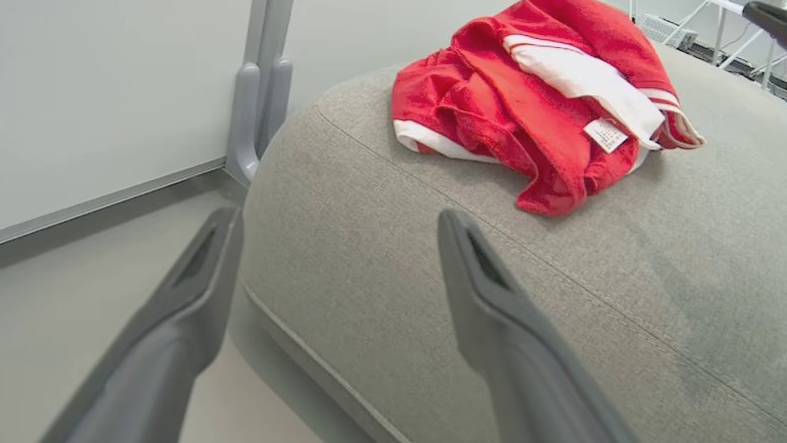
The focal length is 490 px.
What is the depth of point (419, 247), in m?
0.380
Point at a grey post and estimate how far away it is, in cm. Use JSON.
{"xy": [270, 53], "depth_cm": 73.5}
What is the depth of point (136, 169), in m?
0.666
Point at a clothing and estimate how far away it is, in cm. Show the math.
Position in the image: (484, 102)
Opposite edges: (444, 156), (653, 48)
Size in the image = sqrt((653 - 444)^2 + (156 - 48)^2) = 235 px
True size ≈ 18.6 cm
Distance = focal length * true size / size in the image = 490 * 18.6 / 235 = 38.8 cm
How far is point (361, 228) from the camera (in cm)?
40.6
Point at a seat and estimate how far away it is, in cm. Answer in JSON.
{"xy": [634, 324], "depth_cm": 31.8}
